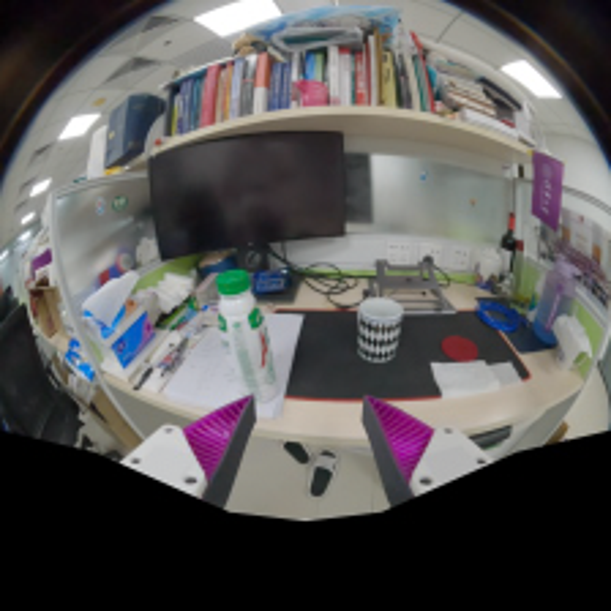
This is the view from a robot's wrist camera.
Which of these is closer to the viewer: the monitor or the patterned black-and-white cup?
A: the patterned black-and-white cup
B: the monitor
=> A
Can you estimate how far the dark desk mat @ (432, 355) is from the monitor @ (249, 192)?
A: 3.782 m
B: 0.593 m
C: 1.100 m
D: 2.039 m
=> B
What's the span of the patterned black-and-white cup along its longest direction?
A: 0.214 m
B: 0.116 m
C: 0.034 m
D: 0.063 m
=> B
